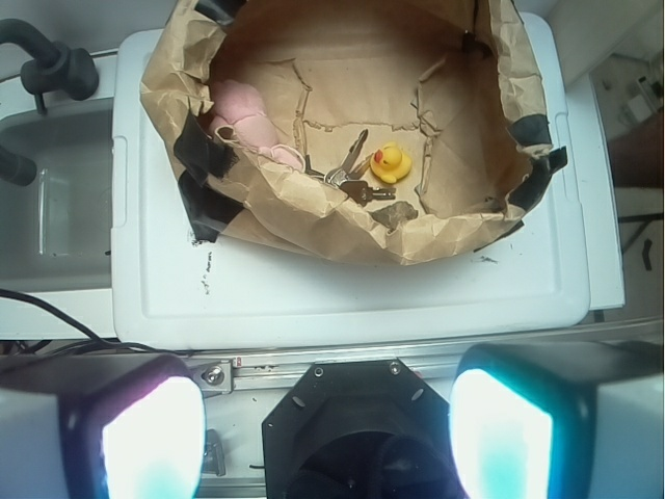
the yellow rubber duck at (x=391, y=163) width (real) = 2.9 centimetres
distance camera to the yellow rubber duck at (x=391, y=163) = 27.3 centimetres
